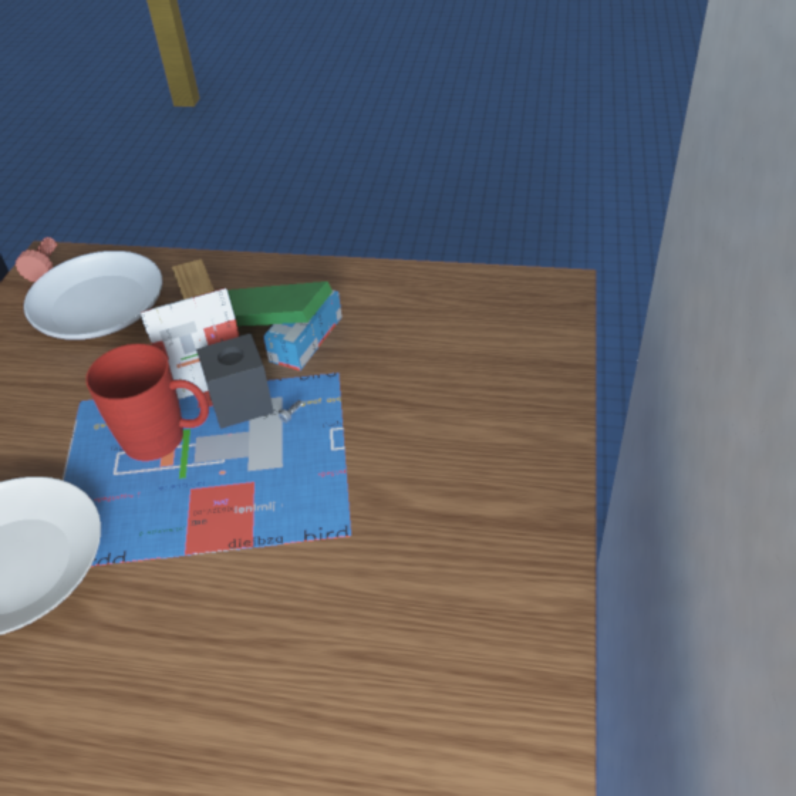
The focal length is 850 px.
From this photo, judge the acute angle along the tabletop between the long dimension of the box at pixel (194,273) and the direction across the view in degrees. Around 68 deg
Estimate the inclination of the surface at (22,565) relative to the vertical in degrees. Around 90 deg
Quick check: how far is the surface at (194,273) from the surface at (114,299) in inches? Around 5 in
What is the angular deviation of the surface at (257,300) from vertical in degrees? Around 70 deg
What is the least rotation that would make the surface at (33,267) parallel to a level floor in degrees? Around 90 deg
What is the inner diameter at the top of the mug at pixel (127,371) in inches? Around 3 in
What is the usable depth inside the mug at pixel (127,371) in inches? Around 4 in
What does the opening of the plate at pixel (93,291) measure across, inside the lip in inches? Around 7 in
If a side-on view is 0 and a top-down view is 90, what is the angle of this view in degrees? Around 45 deg
